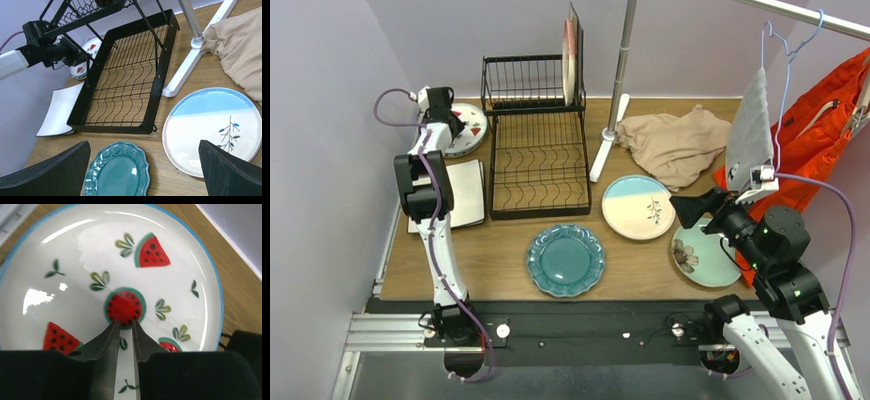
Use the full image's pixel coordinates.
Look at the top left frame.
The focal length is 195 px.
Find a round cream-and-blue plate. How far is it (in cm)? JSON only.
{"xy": [214, 128], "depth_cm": 41.3}
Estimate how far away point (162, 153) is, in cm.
46.8
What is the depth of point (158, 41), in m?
0.524
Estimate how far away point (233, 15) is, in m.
0.548
